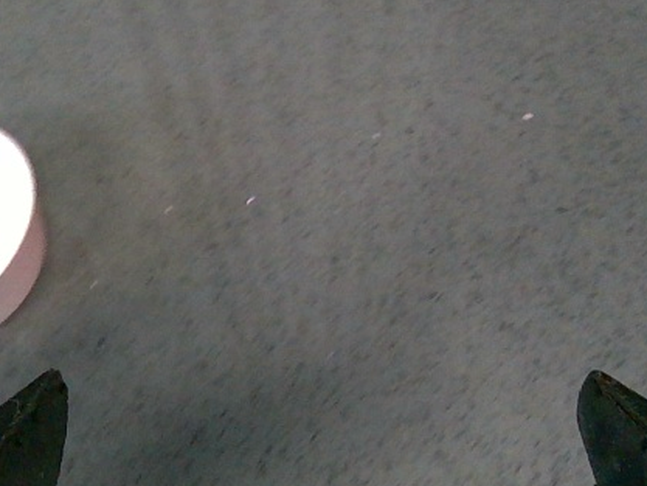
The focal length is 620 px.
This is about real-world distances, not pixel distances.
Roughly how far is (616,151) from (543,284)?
3.71 inches

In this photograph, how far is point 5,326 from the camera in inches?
11.04

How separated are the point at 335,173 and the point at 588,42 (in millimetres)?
177

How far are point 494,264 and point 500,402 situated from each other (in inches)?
2.62

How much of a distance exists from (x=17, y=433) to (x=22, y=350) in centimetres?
22.1

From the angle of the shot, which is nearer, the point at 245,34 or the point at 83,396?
the point at 83,396

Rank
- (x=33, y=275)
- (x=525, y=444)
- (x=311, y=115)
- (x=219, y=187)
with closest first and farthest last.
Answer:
(x=525, y=444) < (x=33, y=275) < (x=219, y=187) < (x=311, y=115)

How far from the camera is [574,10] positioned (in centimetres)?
39.4

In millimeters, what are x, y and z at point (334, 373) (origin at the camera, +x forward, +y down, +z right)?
(271, 57, 4)

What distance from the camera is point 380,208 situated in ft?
1.039

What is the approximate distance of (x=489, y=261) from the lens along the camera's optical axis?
0.299m

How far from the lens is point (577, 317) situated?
282mm

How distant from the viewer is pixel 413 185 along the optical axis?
32.4cm

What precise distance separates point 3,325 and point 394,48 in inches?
10.57

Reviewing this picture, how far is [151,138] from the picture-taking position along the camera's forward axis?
343mm

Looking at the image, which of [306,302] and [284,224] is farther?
[284,224]

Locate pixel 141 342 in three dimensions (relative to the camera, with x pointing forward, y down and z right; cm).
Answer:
(27.8, 4.6, -8.3)

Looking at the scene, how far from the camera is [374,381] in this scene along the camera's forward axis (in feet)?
0.879

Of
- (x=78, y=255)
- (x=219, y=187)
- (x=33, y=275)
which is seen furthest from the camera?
(x=219, y=187)

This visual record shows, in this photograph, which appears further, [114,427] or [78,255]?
[78,255]

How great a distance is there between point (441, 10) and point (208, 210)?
0.203 m

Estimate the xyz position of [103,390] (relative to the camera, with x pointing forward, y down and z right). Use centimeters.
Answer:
(26.5, 6.5, -9.8)

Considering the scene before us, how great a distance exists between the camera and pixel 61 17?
0.400m
